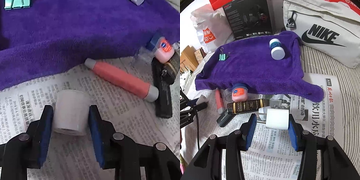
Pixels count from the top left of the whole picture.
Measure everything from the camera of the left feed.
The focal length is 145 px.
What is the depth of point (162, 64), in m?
0.154
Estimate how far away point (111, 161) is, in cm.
6.1
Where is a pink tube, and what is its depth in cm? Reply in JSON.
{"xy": [121, 80], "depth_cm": 14.0}
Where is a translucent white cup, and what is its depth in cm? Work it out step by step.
Position in the image: (71, 111)
Edges: (54, 108), (88, 115)
Size in the image = √((88 − 54)² + (115 − 108)²) = 35 px
Real size ≈ 2.6 cm
Distance from the camera = focal length × real size ÷ size in the image = 145 × 2.6 ÷ 35 = 10.8 cm
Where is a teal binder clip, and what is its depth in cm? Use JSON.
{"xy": [17, 0], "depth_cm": 19.6}
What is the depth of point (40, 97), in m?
0.135
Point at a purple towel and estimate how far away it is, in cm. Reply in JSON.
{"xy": [72, 22], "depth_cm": 19.0}
